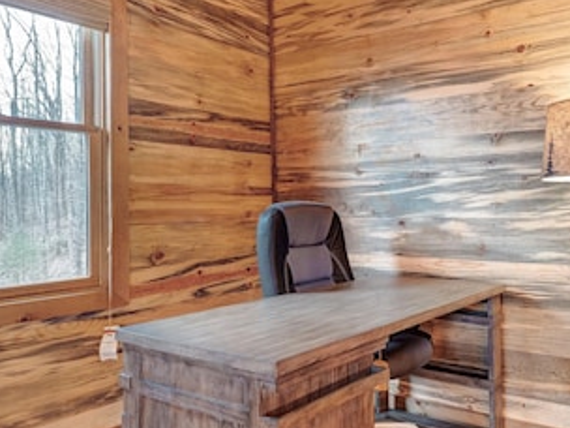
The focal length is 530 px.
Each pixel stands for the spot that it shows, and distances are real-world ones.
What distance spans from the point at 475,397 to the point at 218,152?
6.24 ft

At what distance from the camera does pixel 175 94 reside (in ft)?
9.65

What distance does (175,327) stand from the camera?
1724 millimetres

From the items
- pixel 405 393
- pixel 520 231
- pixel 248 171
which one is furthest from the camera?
pixel 248 171

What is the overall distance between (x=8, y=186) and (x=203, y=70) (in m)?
1.11

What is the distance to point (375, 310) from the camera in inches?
73.9

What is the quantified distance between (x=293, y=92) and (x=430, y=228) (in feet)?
4.01

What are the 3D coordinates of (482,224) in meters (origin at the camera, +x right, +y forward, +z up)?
(0.97, 2.46, -0.05)

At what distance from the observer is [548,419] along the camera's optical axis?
2.26 metres

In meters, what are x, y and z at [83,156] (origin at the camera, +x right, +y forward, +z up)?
(-0.87, 2.69, 0.26)

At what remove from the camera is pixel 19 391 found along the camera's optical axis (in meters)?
2.48

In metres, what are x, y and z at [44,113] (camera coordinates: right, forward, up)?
(-0.99, 2.58, 0.43)

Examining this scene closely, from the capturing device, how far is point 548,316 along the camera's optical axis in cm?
225

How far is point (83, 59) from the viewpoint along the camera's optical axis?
2.70m

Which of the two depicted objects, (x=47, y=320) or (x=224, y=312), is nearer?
(x=224, y=312)

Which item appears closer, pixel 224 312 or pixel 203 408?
pixel 203 408

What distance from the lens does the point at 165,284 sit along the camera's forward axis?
2922 millimetres

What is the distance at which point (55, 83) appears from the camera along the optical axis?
262 cm

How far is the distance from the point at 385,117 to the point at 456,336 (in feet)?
4.01

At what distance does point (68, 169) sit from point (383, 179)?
1.49m

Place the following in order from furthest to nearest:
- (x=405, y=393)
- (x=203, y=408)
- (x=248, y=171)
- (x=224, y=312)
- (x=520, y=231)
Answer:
(x=248, y=171) → (x=405, y=393) → (x=520, y=231) → (x=224, y=312) → (x=203, y=408)

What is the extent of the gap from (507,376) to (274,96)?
2.12 meters

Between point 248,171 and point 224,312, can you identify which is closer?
point 224,312
